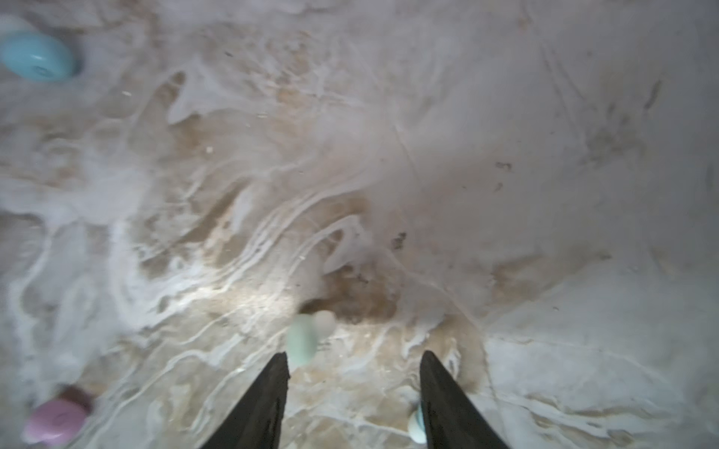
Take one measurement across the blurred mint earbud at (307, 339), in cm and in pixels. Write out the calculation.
Real size ~ 1.8 cm
Edges: (289, 325), (318, 347)
Size in pixels = sqrt((318 - 289)**2 + (347 - 325)**2) = 36 px
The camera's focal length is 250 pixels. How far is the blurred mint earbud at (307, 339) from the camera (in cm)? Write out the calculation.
Depth = focal length * real size / size in pixels = 250 * 1.8 / 36 = 12.5 cm
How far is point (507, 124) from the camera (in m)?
0.114
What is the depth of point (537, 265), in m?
0.124
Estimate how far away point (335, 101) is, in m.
0.112
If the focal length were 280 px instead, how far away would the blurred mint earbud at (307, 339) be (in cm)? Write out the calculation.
Depth = focal length * real size / size in pixels = 280 * 1.8 / 36 = 14.0 cm
